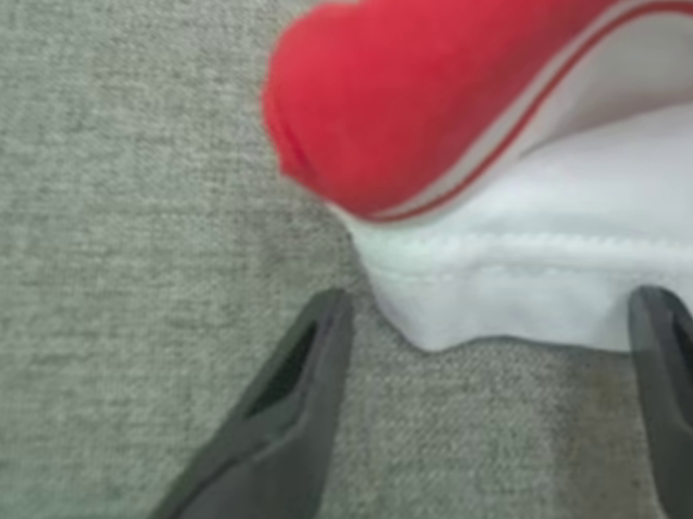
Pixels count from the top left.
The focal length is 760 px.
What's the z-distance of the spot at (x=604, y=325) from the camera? about 9.9 centimetres
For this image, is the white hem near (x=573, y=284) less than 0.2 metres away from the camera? yes
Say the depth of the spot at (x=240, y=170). about 11.3 centimetres
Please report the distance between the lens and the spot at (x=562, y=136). about 8.9 centimetres
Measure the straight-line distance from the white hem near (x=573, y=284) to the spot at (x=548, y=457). about 2.2 centimetres
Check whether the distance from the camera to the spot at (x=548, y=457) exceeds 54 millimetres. yes
